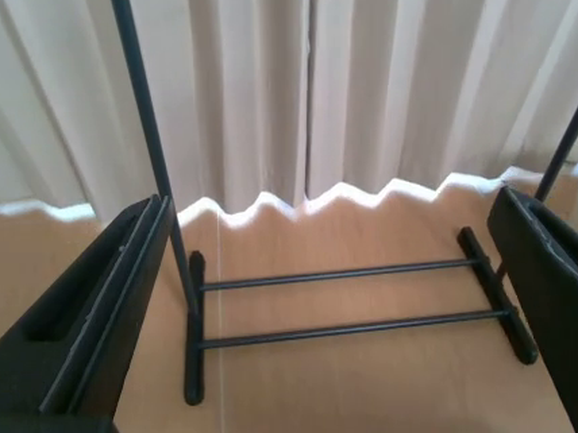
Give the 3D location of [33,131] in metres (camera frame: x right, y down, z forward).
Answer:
(-0.652, -0.217, 1.144)

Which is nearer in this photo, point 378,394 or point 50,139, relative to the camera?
point 378,394

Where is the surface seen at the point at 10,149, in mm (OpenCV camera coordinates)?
(-733, -177, 1178)

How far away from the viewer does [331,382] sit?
3.154 feet

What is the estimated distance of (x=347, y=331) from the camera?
1.046 m

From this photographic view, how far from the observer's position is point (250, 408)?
925 millimetres

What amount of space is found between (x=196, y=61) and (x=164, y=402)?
0.769 m

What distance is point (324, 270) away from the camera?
1.193m

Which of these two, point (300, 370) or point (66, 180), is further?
point (66, 180)

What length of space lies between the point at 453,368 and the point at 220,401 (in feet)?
1.687

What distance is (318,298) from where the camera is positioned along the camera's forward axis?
1.124 m

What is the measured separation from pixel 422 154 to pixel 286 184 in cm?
42.2

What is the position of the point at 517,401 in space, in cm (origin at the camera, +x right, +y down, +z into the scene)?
(48.4, 39.2, 92.3)

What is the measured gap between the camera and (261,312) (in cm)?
109.8

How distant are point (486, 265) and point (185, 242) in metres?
0.823

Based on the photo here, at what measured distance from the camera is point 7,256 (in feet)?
4.104

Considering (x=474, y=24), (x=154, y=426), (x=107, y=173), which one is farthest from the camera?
(x=107, y=173)

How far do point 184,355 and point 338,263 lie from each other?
461 millimetres

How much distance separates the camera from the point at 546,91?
124.4 centimetres

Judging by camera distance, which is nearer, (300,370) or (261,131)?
(300,370)

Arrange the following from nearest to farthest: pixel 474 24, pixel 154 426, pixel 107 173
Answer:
pixel 154 426, pixel 474 24, pixel 107 173

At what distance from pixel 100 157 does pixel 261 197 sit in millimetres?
463

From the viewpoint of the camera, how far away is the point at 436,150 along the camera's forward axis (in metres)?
1.314
